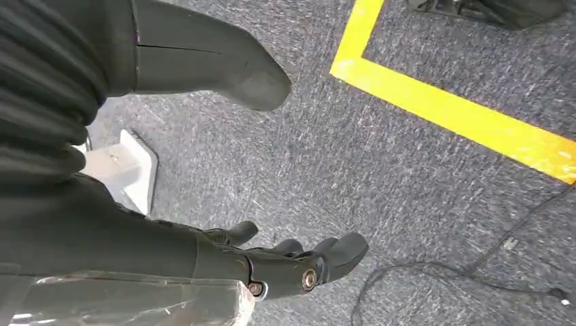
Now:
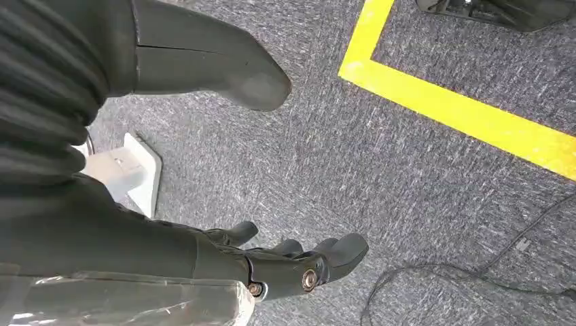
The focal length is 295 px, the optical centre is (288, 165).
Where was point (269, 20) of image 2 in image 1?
[262, 17]
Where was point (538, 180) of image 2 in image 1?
[526, 180]
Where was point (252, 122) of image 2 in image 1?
[245, 120]
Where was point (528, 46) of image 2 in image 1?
[517, 45]
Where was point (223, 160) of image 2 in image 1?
[217, 157]
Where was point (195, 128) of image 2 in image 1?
[190, 125]
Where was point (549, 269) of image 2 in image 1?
[536, 269]
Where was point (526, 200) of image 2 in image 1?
[513, 199]
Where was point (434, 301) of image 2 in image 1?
[423, 299]
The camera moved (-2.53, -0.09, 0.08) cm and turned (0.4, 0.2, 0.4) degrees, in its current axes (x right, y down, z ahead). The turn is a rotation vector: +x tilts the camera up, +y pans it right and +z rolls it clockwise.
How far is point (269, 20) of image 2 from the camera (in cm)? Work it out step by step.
Same point in image 1: (262, 17)
Lens distortion: small
Corrected for the turn = (262, 17) rotated by (-0.4, -0.2, -0.4) degrees = (260, 20)
Parallax in x = 260 - 269 = -9 px, too small to triangulate
Depth by eye ≈ 85.1 cm
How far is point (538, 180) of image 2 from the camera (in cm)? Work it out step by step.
Same point in image 1: (526, 180)
Lens distortion: small
Corrected for the turn = (526, 180) rotated by (-0.4, -0.2, -0.4) degrees = (524, 180)
Parallax in x = 524 - 538 = -14 px
Pixels from centre = 524 - 288 = 236 px
Depth = (focal length · move right - pixels from centre · move ahead) / parallax = (295 · (-2.53) - 236 · 0.08) / (-14) = (-746.35 - 18.88) / (-14) = -765.23 / (-14) = 54.7 cm
